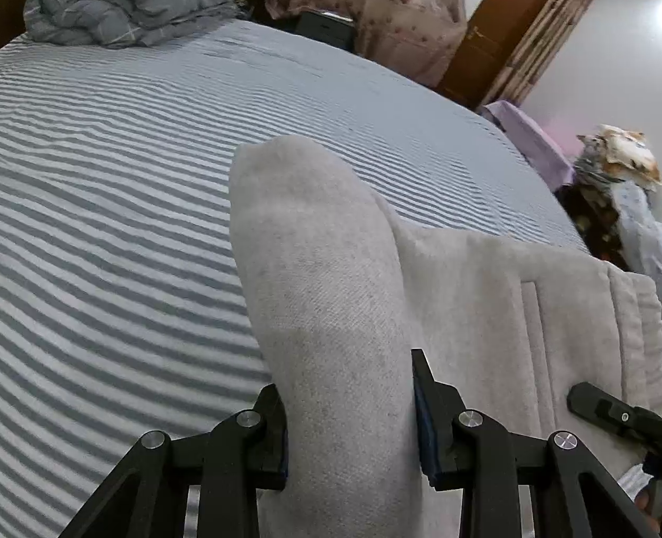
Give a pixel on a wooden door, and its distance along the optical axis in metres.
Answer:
[504, 21], 2.201 metres

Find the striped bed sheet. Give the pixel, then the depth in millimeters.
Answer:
(93, 232), 238 millimeters

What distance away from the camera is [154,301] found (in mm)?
230

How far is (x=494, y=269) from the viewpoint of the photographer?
15.8 centimetres

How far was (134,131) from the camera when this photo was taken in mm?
337

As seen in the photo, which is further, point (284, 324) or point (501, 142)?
point (501, 142)

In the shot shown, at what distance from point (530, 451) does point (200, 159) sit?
1.312 ft

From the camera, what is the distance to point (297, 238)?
12.4 centimetres

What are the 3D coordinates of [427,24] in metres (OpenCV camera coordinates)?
(0.855, -2.317, 2.307)

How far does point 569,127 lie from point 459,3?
1.567 m

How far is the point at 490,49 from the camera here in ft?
8.092

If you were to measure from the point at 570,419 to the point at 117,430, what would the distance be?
0.280 meters

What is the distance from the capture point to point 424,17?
2.249 meters

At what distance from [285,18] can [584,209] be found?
2858mm

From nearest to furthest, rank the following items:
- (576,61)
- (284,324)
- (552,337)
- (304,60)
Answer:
(284,324) → (552,337) → (304,60) → (576,61)

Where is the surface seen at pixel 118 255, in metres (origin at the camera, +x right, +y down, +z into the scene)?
(-0.186, -0.012, 0.238)

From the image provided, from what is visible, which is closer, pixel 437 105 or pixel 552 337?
pixel 552 337

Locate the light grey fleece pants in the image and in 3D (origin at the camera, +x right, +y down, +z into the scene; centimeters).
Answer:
(314, 258), at (-0.6, -0.4, 11.7)

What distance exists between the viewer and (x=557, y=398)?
0.133 meters

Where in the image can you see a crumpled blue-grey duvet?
(136, 0)

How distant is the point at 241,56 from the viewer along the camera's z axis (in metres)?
0.635
